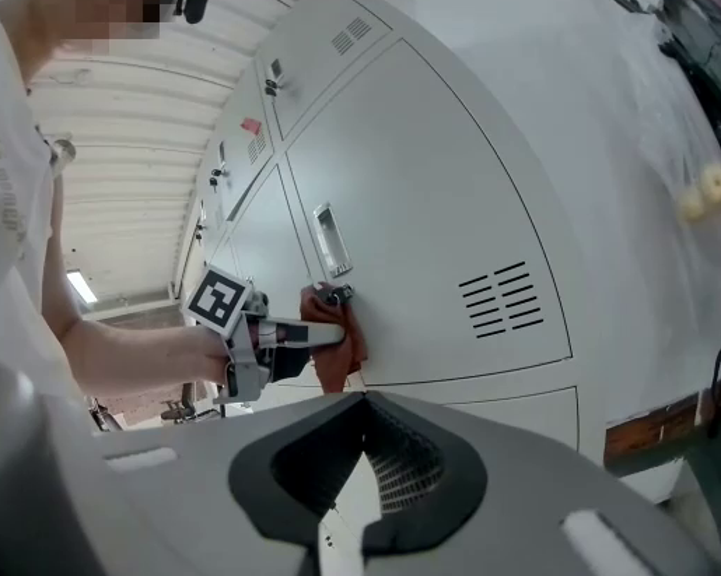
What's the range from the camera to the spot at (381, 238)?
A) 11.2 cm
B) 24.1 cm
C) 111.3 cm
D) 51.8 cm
B) 24.1 cm
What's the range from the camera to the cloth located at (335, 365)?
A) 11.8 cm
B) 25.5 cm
B) 25.5 cm
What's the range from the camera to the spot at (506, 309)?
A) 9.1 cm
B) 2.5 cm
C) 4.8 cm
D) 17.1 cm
D) 17.1 cm
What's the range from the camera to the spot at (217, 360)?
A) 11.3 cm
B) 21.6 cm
B) 21.6 cm
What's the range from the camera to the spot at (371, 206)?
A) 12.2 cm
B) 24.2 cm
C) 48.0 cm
B) 24.2 cm
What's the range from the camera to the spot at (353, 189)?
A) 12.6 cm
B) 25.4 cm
B) 25.4 cm
